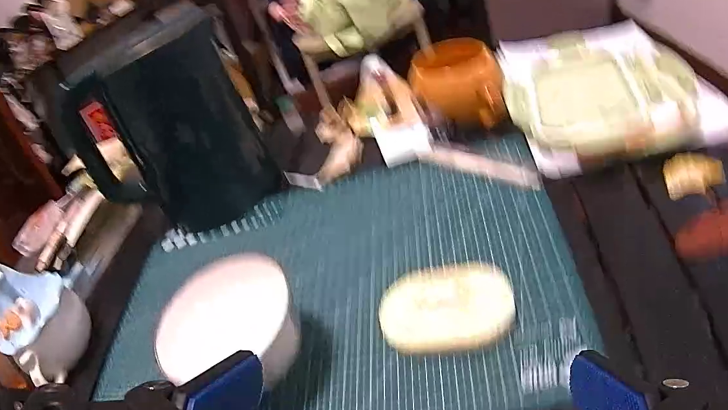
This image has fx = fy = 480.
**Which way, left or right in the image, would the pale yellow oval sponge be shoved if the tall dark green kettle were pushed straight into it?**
right

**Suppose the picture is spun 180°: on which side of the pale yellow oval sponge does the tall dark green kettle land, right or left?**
right

